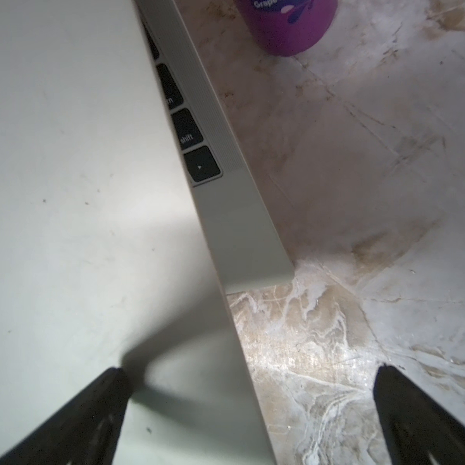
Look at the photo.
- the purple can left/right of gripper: right
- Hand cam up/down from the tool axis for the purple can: up
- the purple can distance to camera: 6.3 inches
